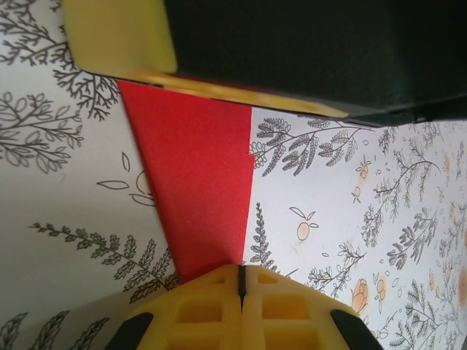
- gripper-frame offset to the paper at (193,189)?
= left by 0.015 meters; up by 0.029 meters; forward by 0.008 meters
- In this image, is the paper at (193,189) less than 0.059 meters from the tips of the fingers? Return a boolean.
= true
